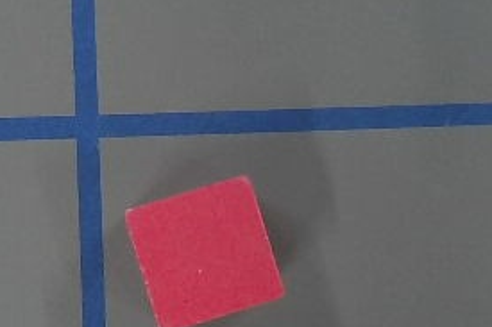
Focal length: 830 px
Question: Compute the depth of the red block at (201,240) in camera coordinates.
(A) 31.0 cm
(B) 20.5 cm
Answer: (A)

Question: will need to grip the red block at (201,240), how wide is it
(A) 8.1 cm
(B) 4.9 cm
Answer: (B)

